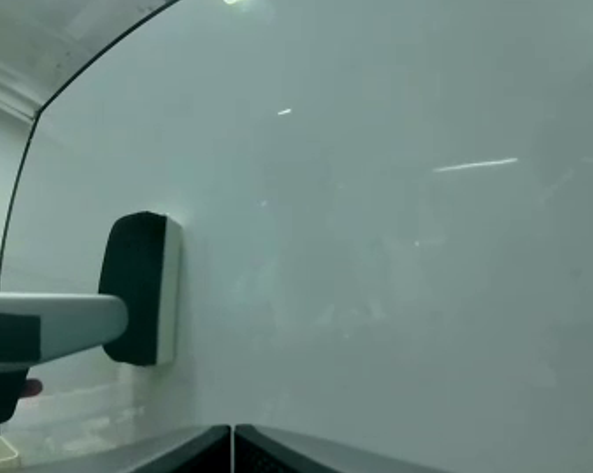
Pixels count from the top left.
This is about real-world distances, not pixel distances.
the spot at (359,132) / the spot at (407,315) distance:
0.116 meters
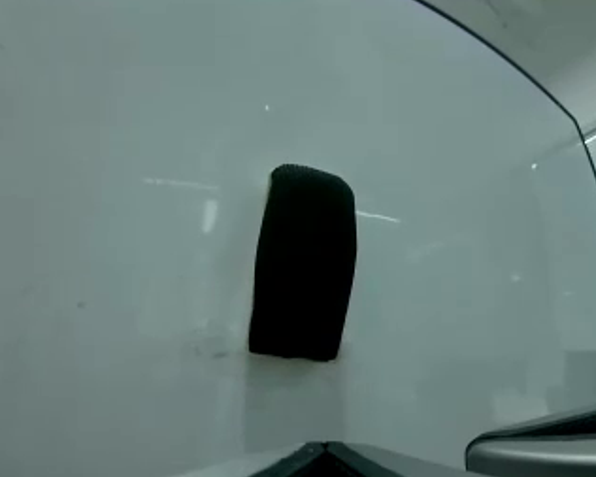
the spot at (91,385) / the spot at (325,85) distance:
0.276 meters
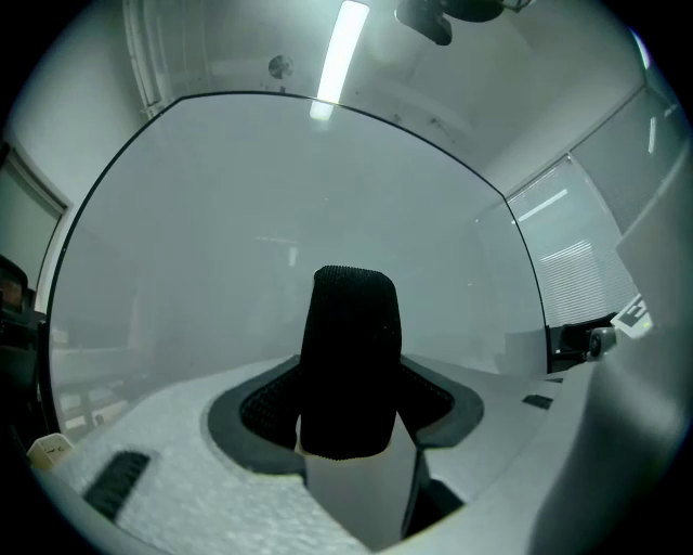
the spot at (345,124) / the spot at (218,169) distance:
0.249 meters
